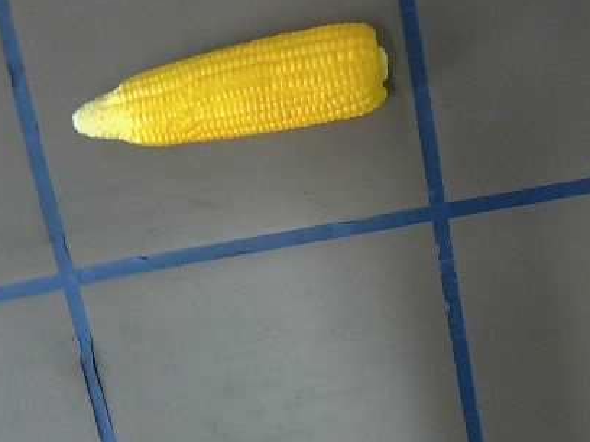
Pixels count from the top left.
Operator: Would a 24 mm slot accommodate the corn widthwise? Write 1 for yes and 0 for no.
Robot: 0
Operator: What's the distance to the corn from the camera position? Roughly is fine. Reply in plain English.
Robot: 357 mm, roughly.
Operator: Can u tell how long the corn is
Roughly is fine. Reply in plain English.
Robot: I make the corn about 182 mm.
